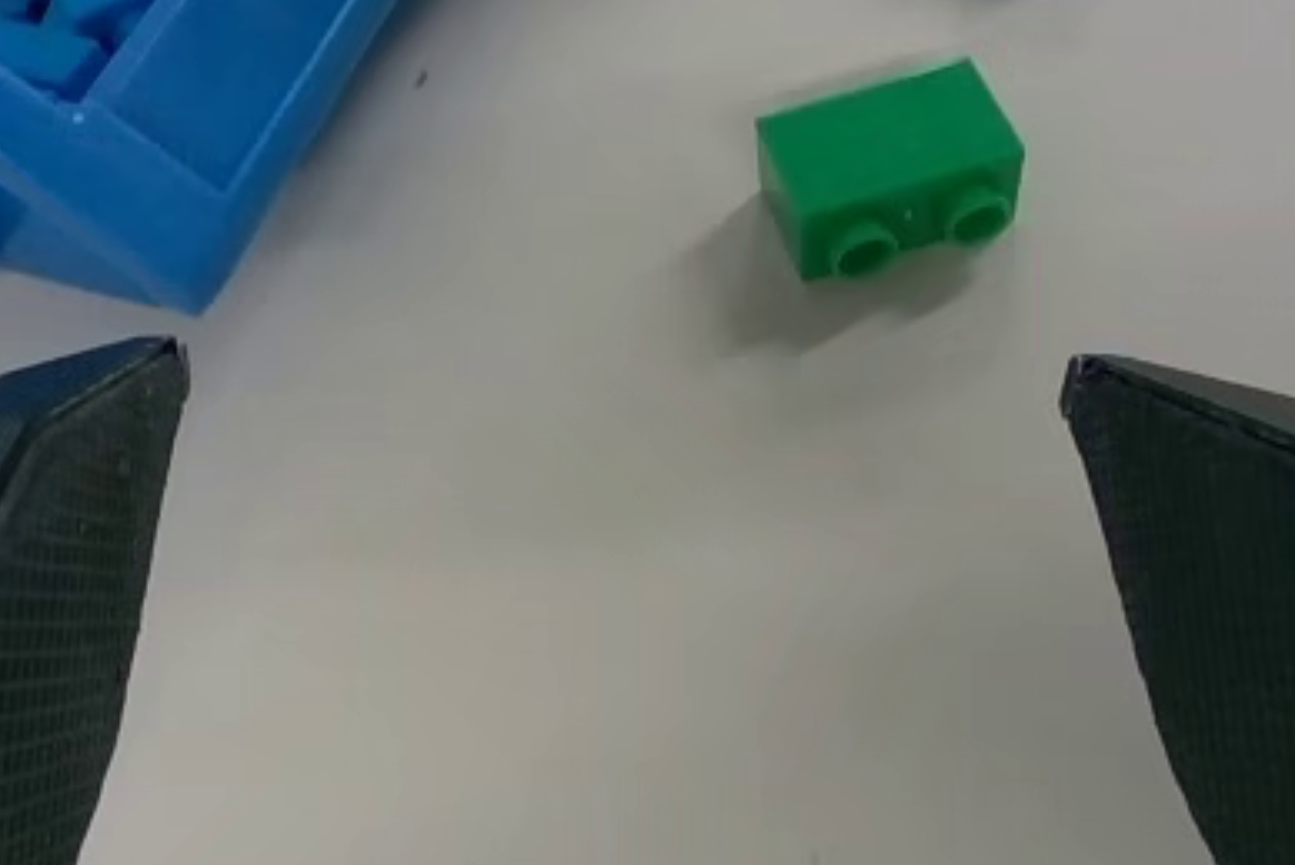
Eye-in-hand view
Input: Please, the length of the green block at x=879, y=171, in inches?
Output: 1.3
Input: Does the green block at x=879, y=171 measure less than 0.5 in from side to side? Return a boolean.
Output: false
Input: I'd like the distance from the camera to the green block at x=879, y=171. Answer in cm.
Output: 17.8
